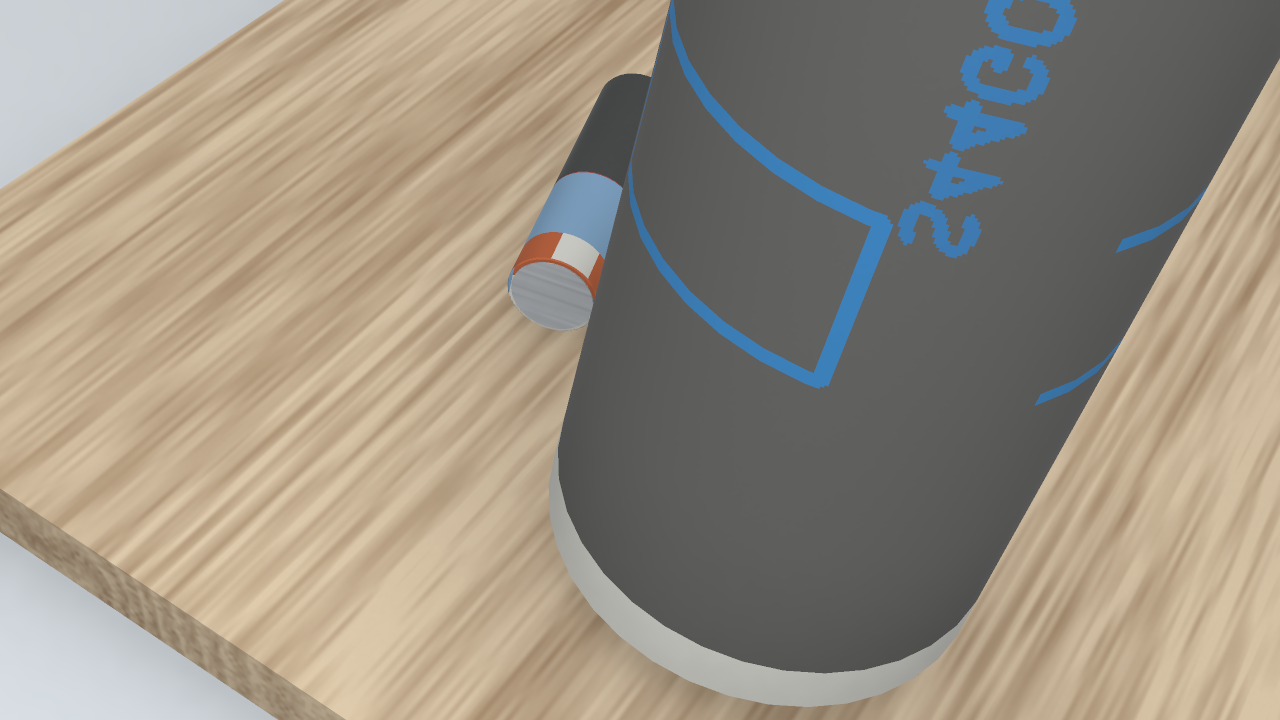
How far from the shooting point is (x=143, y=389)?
25.9 cm

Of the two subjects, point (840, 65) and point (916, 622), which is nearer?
point (840, 65)

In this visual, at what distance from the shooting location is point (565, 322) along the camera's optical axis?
28.0cm

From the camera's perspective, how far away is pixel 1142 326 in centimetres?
31.0

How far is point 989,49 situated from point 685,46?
38mm

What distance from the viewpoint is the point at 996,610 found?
26.2 cm

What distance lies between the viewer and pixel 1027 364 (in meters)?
0.193

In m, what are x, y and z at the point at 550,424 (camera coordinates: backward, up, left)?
(-0.269, -0.009, 0.013)

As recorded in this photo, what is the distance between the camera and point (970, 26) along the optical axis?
161 mm

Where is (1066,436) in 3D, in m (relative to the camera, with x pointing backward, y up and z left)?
(-0.218, -0.009, -0.050)

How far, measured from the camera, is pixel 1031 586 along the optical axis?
266mm

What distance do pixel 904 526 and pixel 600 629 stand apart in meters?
0.053

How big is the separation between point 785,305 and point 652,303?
2.1 centimetres

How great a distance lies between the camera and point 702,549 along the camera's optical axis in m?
0.219

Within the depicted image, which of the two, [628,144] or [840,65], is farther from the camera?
[628,144]

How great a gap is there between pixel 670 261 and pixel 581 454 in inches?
1.62

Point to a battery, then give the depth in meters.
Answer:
(580,213), 0.280 meters
